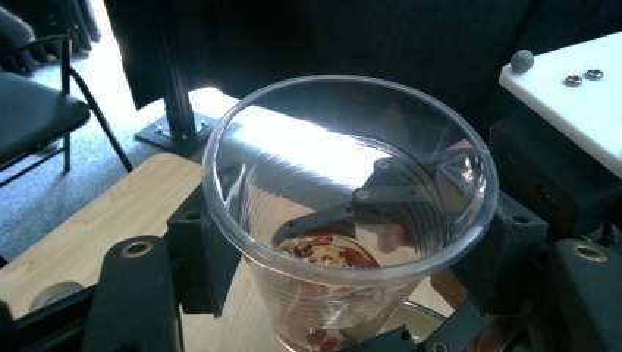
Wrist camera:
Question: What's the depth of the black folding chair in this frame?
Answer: 0.80 metres

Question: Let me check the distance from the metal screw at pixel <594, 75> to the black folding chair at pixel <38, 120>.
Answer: 1.06 metres

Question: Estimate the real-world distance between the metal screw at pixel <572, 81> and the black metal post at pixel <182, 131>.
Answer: 1.54 metres

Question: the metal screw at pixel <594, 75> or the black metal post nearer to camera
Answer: The metal screw

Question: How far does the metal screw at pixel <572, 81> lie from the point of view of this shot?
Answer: 0.10 metres

